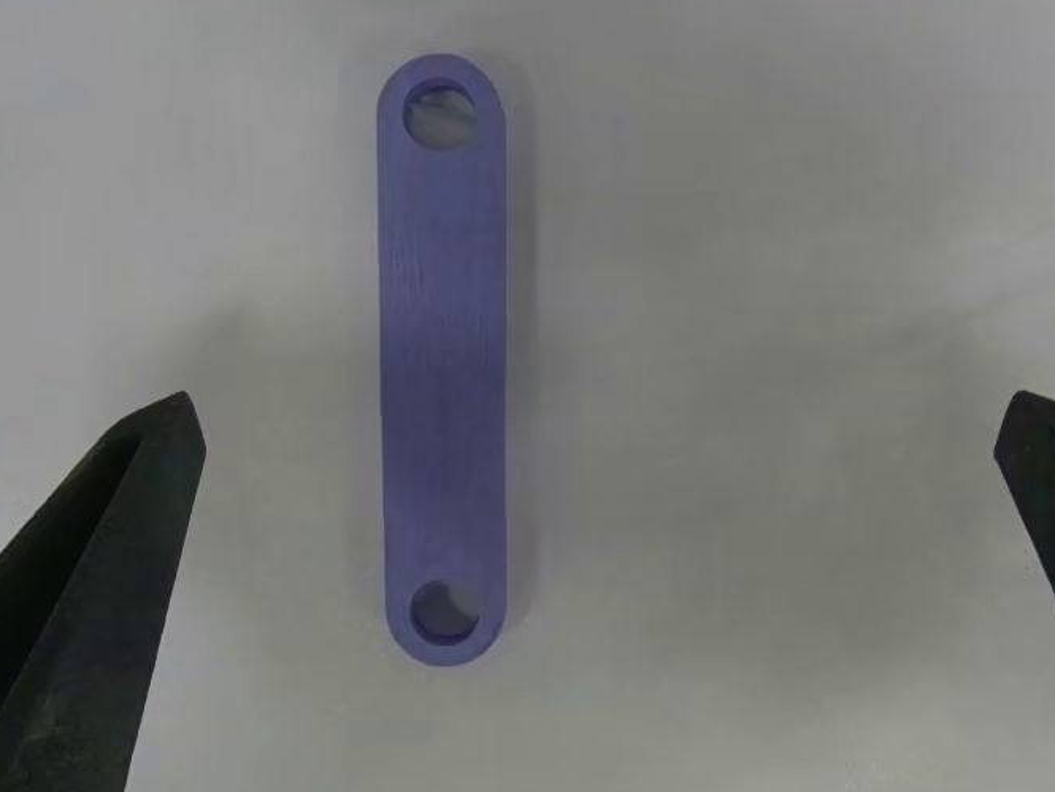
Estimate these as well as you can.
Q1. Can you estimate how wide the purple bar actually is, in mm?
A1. 18

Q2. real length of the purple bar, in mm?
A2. 88

